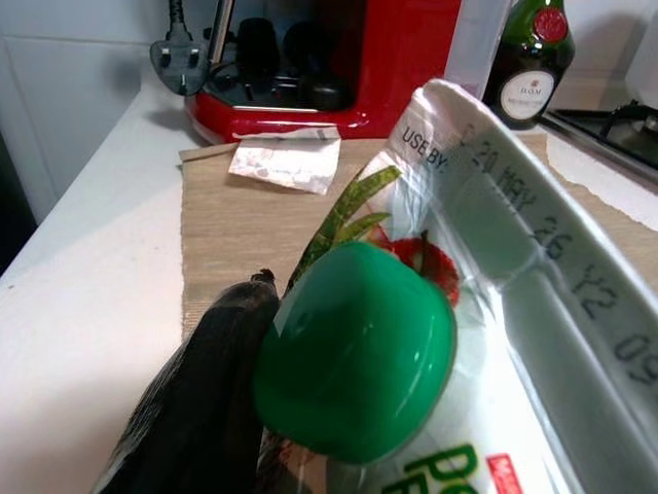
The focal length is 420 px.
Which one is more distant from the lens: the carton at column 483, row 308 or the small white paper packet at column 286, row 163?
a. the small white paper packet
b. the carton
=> a
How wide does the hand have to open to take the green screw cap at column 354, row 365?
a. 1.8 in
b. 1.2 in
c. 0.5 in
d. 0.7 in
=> b
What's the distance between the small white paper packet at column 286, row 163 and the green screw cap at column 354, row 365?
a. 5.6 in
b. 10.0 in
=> b
